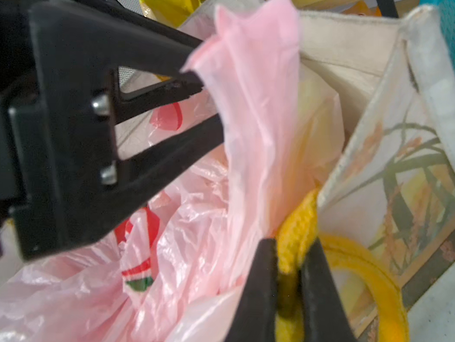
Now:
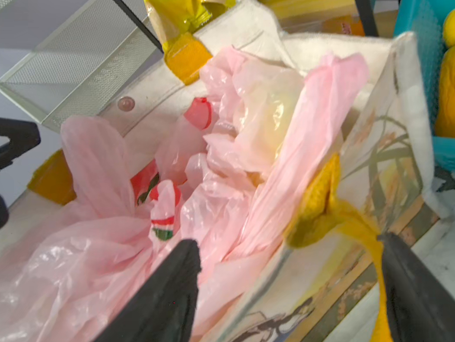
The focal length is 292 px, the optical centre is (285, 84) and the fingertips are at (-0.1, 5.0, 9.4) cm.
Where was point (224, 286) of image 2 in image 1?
[194, 336]
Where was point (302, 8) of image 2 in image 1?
out of view
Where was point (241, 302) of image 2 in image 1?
out of view
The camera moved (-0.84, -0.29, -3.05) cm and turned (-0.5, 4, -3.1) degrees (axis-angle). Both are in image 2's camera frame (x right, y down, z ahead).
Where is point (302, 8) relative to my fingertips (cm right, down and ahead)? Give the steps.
Same point in image 1: out of view, so can't triangulate
Estimated depth ≈ 29.2 cm
Right of the camera ≈ 1.7 cm
Down from the camera ≈ -7.1 cm
From the fingertips = (right, down, depth) - fingertips = (1.7, -7.1, 29.2) - (-0.1, 5.0, 9.4) = (1.8, -12.1, 19.8) cm
Between the fingers? no
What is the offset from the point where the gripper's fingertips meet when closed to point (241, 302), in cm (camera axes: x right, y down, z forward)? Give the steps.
Same point in image 1: out of view, so can't triangulate
Estimated depth ≈ 12.8 cm
Right of the camera ≈ -1.9 cm
Down from the camera ≈ 8.9 cm
From the fingertips = (right, down, depth) - fingertips = (-1.9, 8.9, 12.8) - (-0.1, 5.0, 9.4) = (-1.8, 3.9, 3.4) cm
Between the fingers? no
